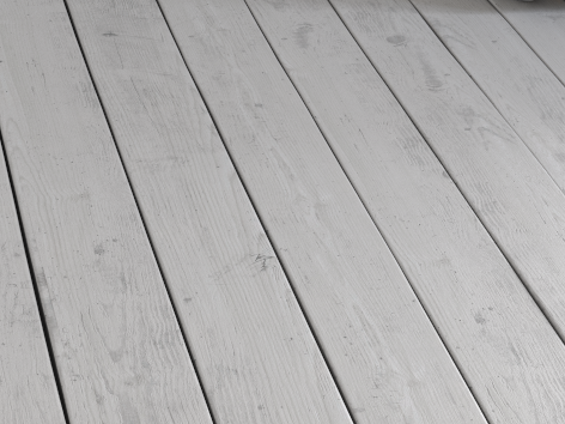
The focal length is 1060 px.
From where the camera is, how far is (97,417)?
125 centimetres

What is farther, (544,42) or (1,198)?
(544,42)

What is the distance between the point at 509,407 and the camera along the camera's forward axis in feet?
4.54

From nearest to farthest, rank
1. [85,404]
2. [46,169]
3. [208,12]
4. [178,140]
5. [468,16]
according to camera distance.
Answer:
[85,404] < [46,169] < [178,140] < [208,12] < [468,16]

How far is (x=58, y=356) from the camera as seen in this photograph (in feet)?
4.30

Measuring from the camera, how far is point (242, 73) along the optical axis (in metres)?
1.87

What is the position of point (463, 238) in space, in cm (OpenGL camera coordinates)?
(27, -4, -163)

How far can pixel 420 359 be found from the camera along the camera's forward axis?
1.42 metres

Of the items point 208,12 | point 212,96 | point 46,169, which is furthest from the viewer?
point 208,12

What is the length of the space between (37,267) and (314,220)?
423 millimetres

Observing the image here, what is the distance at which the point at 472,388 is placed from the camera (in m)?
1.40

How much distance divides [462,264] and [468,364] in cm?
20

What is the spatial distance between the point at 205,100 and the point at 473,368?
2.18 ft

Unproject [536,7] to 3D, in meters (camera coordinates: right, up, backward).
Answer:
(0.52, 0.42, -2.24)

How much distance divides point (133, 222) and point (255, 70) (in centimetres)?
48

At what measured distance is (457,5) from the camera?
7.18ft

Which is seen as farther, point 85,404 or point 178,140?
point 178,140

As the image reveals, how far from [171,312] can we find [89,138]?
0.39 metres

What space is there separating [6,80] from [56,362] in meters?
0.62

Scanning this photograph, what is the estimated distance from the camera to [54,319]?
136 cm

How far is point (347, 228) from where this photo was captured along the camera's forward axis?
1.60 metres

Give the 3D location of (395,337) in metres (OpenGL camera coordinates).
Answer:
(0.15, -0.17, -1.44)

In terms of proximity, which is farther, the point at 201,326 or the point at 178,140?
the point at 178,140
